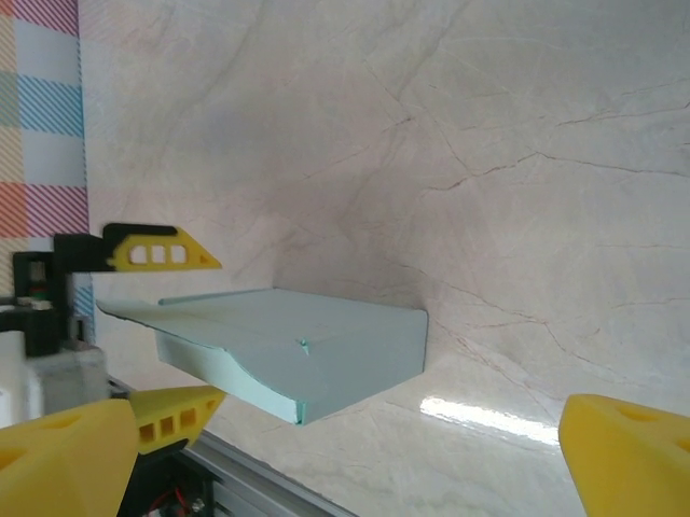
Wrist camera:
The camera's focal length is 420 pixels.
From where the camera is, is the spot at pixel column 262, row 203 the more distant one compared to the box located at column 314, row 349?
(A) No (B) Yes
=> B
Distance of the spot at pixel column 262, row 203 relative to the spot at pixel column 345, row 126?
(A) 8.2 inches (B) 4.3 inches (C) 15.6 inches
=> B
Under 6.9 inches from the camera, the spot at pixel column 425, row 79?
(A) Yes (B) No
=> B
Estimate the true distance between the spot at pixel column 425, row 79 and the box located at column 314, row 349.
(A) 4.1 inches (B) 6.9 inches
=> B
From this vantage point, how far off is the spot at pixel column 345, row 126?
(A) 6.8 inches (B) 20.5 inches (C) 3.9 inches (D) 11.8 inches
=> D
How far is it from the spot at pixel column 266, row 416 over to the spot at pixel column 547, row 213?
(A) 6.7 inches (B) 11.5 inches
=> B
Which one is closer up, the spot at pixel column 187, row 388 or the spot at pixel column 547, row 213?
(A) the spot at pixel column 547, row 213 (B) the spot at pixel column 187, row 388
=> A
